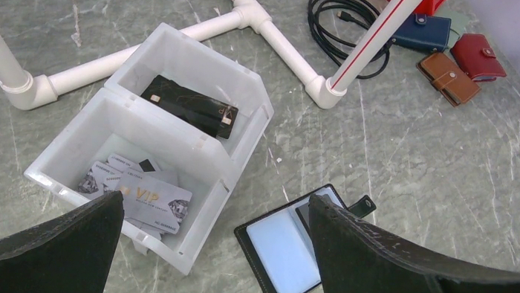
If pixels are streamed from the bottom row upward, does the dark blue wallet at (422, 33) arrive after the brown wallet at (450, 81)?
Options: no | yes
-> yes
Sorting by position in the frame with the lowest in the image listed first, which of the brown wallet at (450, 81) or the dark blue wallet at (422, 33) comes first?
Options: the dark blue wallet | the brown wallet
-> the brown wallet
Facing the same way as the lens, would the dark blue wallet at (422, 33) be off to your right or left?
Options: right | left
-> right
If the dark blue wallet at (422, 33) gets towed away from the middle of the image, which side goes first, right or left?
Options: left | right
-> right
